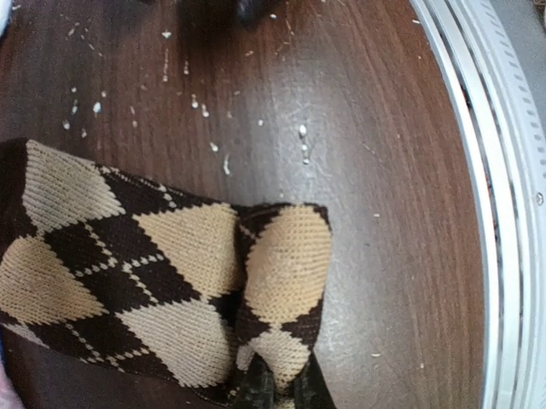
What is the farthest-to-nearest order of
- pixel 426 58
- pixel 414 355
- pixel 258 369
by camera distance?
1. pixel 426 58
2. pixel 414 355
3. pixel 258 369

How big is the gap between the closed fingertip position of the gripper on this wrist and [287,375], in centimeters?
1.9

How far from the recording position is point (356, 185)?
0.12 m

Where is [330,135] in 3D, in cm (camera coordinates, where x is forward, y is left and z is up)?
(12.1, -2.2, 3.4)

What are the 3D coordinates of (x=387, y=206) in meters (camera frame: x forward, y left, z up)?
(0.125, -0.049, 0.003)

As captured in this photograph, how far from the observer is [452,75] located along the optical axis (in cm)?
14.9

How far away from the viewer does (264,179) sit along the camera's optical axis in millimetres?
111

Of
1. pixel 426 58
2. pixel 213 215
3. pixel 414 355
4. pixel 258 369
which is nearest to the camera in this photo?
pixel 258 369

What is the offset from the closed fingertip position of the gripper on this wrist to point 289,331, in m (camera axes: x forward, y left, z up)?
(-0.016, -0.002, 0.019)

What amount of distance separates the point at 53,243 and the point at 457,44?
0.26 m

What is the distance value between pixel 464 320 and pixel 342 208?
103mm

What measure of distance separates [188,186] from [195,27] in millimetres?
75

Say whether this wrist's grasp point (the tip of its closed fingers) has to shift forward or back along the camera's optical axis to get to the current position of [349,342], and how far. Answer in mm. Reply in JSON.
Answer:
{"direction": "forward", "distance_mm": 22}

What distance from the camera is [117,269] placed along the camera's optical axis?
0.288ft

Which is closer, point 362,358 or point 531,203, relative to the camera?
point 362,358

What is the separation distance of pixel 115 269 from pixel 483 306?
19.2cm

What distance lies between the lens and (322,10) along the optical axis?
0.418 feet

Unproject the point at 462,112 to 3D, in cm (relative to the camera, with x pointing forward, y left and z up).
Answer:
(14.7, -11.3, 6.2)

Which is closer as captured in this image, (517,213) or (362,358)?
(362,358)

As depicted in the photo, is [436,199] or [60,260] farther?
[436,199]

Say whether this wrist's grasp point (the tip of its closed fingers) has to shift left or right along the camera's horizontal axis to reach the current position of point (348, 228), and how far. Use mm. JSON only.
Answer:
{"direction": "right", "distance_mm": 28}

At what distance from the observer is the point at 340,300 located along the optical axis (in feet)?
0.38

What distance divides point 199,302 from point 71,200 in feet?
0.20

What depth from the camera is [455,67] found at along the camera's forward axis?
15.1 cm

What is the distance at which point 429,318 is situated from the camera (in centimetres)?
12.7

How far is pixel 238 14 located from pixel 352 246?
0.399 feet

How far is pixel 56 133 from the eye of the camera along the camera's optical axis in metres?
0.09
